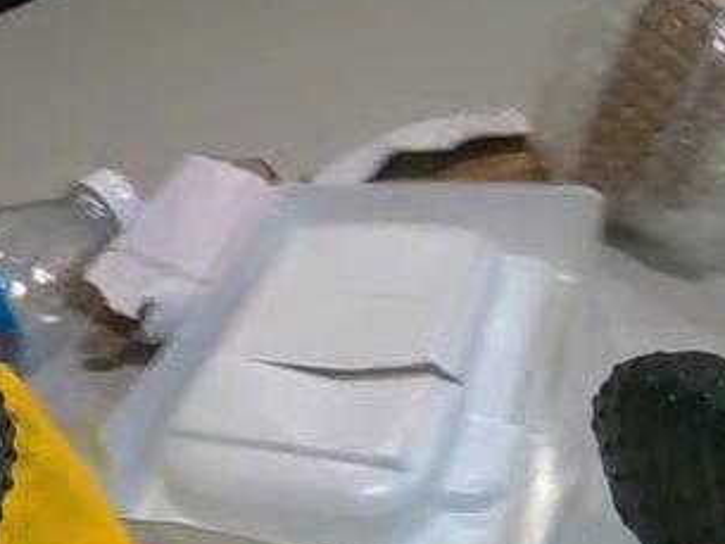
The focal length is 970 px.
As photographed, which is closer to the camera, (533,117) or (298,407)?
(298,407)

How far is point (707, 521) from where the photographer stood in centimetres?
8.6

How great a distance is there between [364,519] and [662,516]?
108mm

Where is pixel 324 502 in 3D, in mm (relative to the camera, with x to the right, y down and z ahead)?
(-8, 47, 197)

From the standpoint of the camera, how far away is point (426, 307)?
24.4 cm

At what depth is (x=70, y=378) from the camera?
27.4 centimetres

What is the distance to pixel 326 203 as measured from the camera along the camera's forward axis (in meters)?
0.295

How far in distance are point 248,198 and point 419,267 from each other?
0.071m

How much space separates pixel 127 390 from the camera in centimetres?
26.8

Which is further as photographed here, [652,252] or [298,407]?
[652,252]

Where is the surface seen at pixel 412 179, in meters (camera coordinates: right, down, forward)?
(0.016, -0.031, 0.334)

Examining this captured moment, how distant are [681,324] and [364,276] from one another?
0.281 feet

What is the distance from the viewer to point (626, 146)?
11.98 inches

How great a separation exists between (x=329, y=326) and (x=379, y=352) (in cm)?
1.8

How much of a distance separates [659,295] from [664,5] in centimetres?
8.9

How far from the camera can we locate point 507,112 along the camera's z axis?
372 millimetres

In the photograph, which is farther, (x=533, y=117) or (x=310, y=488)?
(x=533, y=117)

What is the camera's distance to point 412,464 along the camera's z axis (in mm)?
202

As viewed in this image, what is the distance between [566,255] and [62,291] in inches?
5.50

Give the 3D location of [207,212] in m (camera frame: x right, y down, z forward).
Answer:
(-0.048, -0.018, 0.299)

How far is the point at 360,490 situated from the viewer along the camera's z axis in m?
0.198
